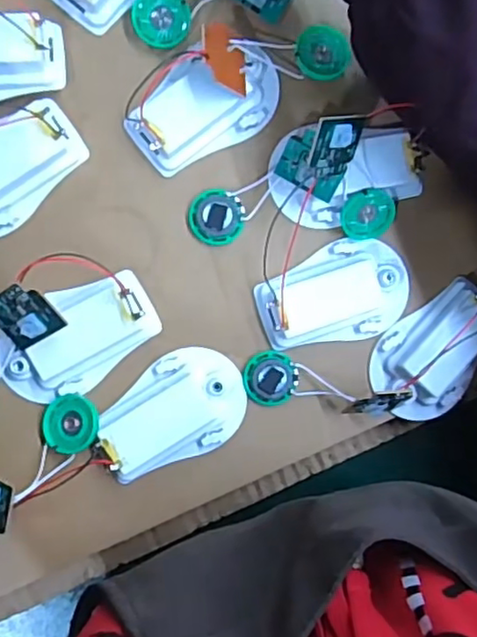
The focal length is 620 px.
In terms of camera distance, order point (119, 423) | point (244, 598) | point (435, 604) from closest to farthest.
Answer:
1. point (435, 604)
2. point (244, 598)
3. point (119, 423)

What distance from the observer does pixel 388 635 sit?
0.219m

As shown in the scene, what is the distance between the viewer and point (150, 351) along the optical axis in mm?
327

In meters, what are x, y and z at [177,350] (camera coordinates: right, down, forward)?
(-0.031, 0.016, 0.325)

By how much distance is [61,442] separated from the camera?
1.041 feet

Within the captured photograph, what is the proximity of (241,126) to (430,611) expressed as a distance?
23.8cm

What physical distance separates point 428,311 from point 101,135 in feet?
0.634

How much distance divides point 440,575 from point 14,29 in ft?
0.982

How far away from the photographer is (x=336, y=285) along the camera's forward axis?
0.317 meters

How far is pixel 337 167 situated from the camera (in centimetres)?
29.3

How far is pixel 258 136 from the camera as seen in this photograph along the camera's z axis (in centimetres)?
32.6

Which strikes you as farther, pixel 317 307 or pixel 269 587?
pixel 317 307

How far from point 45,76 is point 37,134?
0.031 meters

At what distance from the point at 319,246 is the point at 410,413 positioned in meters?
0.103

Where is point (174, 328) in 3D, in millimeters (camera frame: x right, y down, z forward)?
(-33, 5, 328)

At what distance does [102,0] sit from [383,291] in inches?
7.93

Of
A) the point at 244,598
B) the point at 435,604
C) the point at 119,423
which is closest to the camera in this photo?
the point at 435,604

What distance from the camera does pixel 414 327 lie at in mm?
324

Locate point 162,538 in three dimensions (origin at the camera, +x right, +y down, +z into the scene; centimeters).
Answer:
(-4.2, 12.2, 35.1)

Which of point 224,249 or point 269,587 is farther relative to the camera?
point 224,249

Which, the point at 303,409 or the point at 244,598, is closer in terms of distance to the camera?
the point at 244,598

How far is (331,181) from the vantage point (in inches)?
11.89

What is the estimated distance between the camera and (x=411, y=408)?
32.8cm
